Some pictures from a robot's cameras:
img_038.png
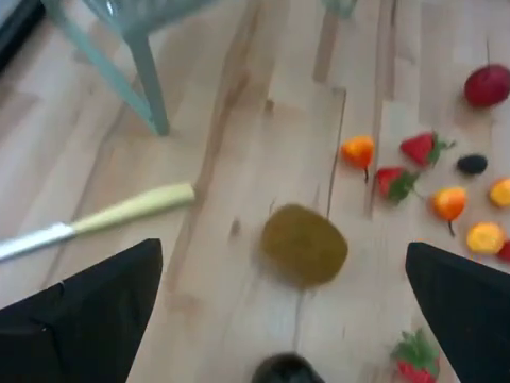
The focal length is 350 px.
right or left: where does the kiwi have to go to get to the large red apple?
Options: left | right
right
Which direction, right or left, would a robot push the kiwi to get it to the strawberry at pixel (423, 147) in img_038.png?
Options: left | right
right
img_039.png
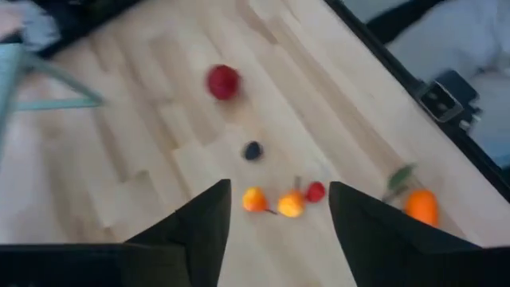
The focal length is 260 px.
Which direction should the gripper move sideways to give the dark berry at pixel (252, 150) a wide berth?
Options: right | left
right
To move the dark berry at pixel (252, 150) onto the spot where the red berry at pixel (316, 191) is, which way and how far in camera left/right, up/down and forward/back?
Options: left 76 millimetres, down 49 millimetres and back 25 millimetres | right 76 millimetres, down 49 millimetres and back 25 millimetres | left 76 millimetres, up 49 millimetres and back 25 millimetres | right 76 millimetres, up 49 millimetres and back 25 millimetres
right 76 millimetres, down 49 millimetres and back 25 millimetres
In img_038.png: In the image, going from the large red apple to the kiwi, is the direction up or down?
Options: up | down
down
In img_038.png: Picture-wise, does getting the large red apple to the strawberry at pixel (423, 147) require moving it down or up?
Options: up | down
down
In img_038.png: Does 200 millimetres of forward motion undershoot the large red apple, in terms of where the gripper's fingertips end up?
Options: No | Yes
Yes
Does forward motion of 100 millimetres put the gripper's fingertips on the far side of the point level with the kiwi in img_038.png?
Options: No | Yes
No
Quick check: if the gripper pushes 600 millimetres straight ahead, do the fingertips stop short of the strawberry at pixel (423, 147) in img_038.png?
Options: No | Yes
No
